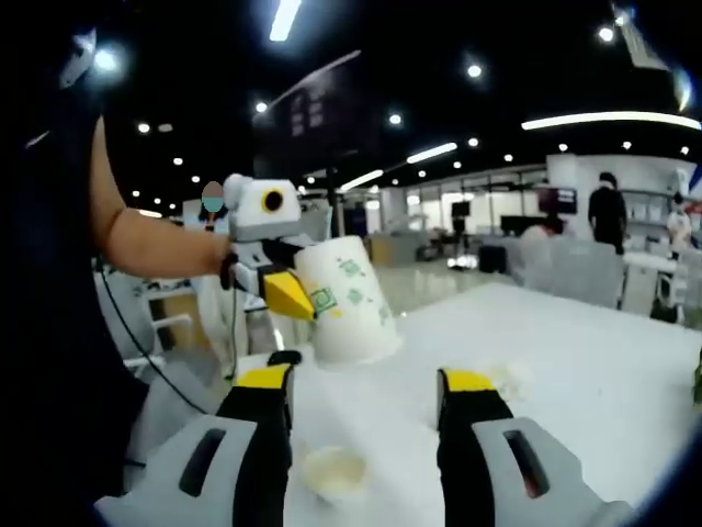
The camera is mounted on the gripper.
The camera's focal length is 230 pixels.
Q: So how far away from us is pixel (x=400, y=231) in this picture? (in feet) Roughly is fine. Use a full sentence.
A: The estimated depth of pixel (x=400, y=231) from the camera is 19 ft.
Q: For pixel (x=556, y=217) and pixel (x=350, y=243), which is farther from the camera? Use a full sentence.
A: Checking pixel (x=556, y=217) against pixel (x=350, y=243), the farther from the camera turns out to be pixel (x=556, y=217).
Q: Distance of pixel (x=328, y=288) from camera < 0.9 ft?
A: Yes
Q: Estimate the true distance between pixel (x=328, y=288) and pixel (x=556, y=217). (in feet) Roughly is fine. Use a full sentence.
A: A straight line from pixel (x=328, y=288) to pixel (x=556, y=217) would be 10 ft long.
